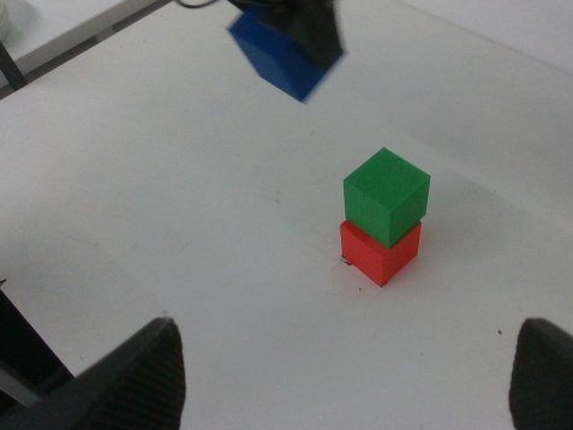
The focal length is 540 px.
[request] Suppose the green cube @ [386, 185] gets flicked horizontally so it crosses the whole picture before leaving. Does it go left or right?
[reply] Left
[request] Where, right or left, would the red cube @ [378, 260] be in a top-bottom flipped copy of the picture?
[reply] Right
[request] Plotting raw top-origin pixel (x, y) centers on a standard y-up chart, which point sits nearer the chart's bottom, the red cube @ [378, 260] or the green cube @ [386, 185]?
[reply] The green cube
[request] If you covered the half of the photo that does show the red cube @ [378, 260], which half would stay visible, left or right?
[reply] Left
